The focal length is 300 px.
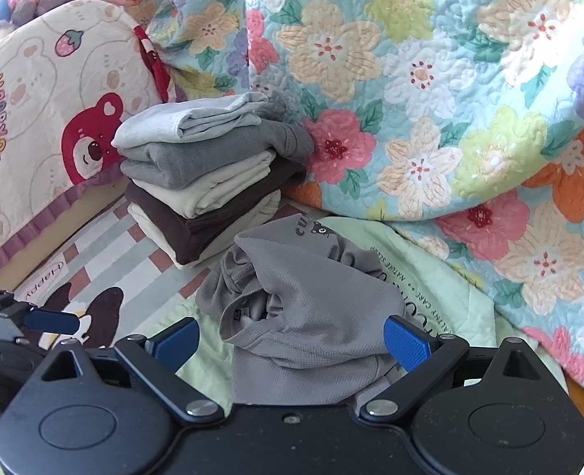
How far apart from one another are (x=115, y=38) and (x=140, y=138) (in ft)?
1.445

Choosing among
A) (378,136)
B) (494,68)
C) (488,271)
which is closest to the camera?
(494,68)

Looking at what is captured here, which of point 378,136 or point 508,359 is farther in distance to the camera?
point 378,136

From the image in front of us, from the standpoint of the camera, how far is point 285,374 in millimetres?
332

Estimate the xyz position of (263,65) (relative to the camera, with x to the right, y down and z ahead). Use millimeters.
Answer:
(-53, -324, 508)

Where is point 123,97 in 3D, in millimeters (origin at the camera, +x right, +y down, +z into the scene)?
(-425, -358, 628)

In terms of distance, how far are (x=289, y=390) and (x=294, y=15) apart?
0.550m

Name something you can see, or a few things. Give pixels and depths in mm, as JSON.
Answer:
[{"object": "grey shirt", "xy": [308, 307], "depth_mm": 333}]

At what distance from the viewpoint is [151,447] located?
0.135 ft

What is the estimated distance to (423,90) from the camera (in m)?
0.387

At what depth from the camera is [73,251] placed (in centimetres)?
62.5

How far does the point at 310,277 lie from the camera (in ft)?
1.151

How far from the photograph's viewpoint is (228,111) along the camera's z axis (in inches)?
15.85

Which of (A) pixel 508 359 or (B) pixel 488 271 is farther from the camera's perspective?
(B) pixel 488 271

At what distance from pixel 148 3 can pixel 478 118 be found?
1020mm

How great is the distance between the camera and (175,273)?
519mm

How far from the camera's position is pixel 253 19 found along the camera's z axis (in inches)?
17.41

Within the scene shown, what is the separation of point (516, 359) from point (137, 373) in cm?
11.0
